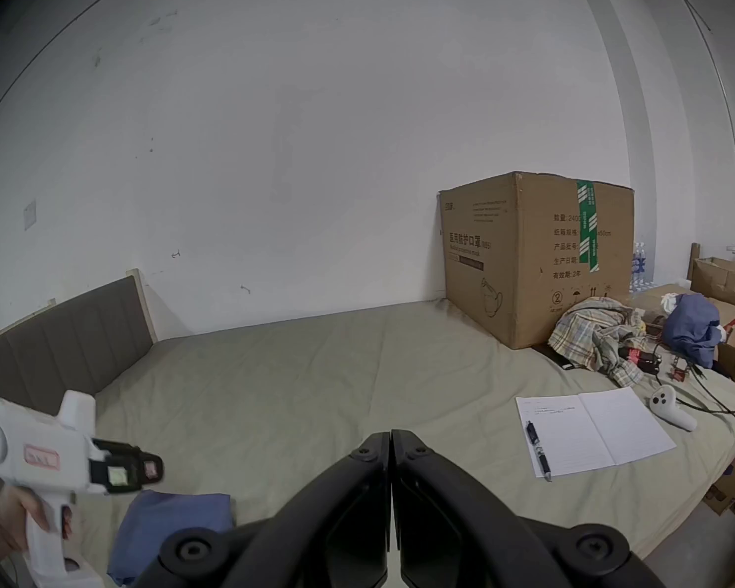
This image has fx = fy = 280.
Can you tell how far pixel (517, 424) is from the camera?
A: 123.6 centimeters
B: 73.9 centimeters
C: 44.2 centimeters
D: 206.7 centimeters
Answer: C: 44.2 centimeters
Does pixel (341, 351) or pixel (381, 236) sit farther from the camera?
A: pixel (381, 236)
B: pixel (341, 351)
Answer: A: pixel (381, 236)
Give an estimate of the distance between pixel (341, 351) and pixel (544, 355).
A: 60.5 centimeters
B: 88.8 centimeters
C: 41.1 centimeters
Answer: A: 60.5 centimeters
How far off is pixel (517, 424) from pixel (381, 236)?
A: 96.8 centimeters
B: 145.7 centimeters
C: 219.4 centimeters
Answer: A: 96.8 centimeters
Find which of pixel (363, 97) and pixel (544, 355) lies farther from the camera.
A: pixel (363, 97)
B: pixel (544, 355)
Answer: A: pixel (363, 97)
